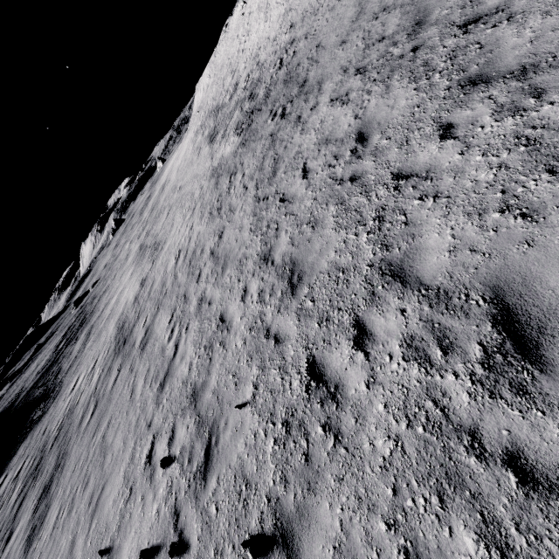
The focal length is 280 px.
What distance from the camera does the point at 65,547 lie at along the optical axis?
28.7 feet

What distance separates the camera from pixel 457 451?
2.97 meters

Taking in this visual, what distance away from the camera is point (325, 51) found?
12.8m

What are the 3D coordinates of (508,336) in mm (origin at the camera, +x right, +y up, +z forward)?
(2546, -635, 3104)

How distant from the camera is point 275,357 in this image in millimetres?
5707

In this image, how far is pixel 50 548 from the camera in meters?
9.54

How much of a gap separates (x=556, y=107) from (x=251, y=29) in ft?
134

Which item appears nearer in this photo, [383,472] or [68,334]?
[383,472]

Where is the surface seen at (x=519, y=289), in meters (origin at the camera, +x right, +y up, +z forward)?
(2.77, -0.12, 3.23)

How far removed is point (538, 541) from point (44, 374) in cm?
4082

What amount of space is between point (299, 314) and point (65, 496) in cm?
1256

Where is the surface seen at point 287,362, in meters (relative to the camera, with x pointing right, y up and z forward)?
(0.16, -1.59, 5.40)

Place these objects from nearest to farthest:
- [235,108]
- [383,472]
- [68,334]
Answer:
[383,472]
[235,108]
[68,334]

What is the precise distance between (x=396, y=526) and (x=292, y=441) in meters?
1.80

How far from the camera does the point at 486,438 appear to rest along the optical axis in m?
2.85

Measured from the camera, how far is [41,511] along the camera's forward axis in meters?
12.0

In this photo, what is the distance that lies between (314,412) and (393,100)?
24.3 feet

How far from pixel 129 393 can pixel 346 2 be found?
2087cm

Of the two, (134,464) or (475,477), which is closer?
(475,477)

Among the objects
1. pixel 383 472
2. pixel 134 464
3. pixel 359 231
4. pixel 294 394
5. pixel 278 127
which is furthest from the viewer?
pixel 278 127

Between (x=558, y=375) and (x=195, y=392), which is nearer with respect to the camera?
(x=558, y=375)

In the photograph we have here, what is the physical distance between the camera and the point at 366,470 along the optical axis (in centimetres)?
352

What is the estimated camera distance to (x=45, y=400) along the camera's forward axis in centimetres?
2367
